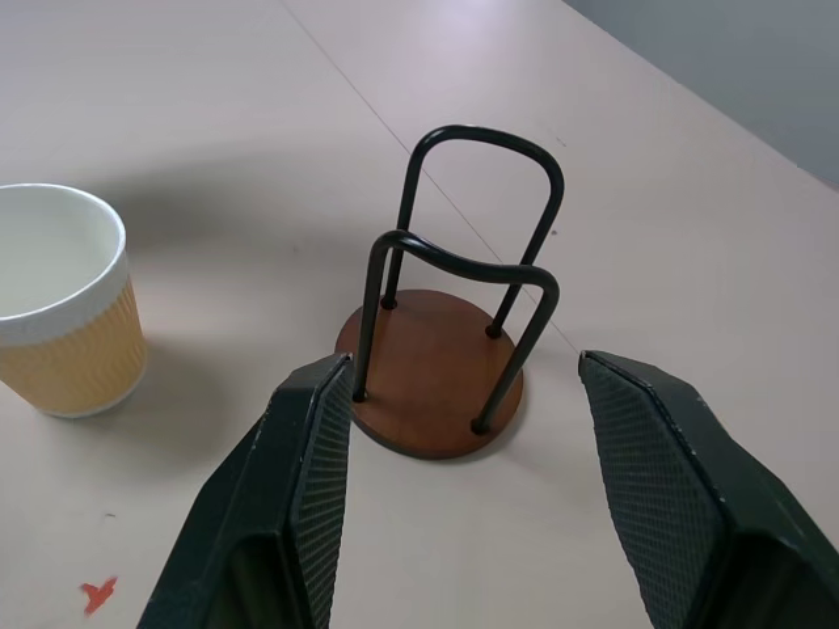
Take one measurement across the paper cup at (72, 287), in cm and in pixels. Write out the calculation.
Physical size ~ 10.1 cm
Opposite edges: (72, 189), (72, 417)
Size in the image = 417 - 189 = 228 px
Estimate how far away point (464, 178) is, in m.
0.406
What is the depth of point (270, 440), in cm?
6.9
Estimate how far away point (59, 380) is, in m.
0.208
